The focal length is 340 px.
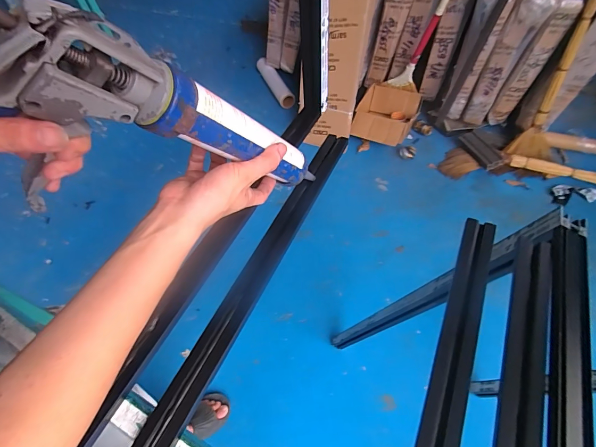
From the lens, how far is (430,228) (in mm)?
1473

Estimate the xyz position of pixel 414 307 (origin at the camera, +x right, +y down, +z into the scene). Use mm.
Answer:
(256, 185, 742)

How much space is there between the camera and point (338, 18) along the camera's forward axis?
1460mm

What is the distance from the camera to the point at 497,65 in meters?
1.510

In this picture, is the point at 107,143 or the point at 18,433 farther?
the point at 107,143

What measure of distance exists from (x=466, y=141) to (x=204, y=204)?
5.570 ft

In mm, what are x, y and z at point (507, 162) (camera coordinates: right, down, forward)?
(993, -287, 1600)

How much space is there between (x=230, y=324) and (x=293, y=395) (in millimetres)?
851

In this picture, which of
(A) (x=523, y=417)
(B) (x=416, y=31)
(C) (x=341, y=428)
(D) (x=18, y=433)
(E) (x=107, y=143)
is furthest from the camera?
(E) (x=107, y=143)

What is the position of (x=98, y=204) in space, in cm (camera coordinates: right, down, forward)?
(-104.0, -9.7, 176.6)

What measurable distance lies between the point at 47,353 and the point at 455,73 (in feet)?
6.159

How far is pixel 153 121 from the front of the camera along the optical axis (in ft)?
0.834

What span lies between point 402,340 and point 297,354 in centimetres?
37.4

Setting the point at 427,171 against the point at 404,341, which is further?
the point at 427,171

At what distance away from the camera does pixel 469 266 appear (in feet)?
1.462

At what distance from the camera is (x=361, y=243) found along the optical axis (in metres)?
1.467

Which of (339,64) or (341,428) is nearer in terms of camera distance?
(341,428)

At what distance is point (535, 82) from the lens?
1.549m

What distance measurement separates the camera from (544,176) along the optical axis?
1553mm

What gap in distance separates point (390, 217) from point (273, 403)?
0.916 m

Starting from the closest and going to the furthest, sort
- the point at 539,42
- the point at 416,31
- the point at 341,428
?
the point at 341,428, the point at 539,42, the point at 416,31

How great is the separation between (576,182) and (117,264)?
73.60 inches

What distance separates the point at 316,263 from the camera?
1.413 m
